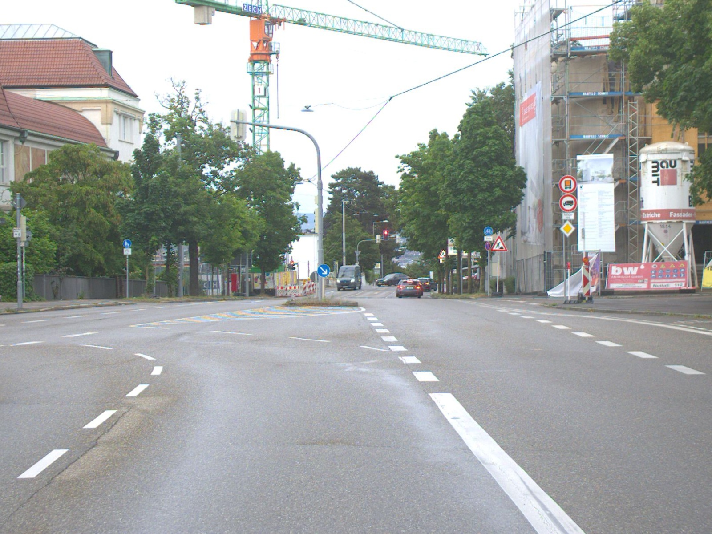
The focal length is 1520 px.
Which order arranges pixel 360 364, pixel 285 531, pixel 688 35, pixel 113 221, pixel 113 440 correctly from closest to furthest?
pixel 285 531, pixel 113 440, pixel 360 364, pixel 688 35, pixel 113 221

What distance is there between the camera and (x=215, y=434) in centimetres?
1295

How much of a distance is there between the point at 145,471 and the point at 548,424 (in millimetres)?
4314

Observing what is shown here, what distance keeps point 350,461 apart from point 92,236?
66.3 m

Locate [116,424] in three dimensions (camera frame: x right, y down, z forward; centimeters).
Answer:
(-214, 141, 1366)

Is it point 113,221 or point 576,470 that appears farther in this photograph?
point 113,221

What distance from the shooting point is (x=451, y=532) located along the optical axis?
8.35 m

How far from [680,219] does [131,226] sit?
28205 mm

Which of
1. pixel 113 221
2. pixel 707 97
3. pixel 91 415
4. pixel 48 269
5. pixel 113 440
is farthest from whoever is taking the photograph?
pixel 113 221

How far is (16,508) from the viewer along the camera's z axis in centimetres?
923

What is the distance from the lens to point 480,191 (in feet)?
238

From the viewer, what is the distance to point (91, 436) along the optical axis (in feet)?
42.2

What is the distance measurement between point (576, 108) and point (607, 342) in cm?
4970

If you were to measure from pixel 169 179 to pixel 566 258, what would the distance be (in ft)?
68.2

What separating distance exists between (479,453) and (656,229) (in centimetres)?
6209

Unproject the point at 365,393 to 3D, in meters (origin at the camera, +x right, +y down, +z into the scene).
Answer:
(0.10, 1.38, 16.75)

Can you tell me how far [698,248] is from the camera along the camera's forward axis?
218 feet

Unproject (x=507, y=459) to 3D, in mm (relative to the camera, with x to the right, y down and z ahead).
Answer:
(1133, 1422, 11371)

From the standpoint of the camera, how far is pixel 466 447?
1210 cm

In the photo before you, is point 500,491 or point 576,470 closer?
point 500,491

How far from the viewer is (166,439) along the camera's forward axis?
1259 centimetres

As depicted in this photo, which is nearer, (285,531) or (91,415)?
(285,531)

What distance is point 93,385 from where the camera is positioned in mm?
17646
